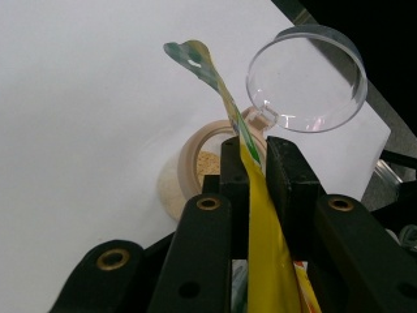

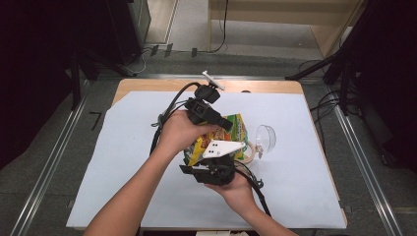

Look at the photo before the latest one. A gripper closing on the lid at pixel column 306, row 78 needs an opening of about 7.8 cm.
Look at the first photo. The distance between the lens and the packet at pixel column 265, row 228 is 8.2 cm.
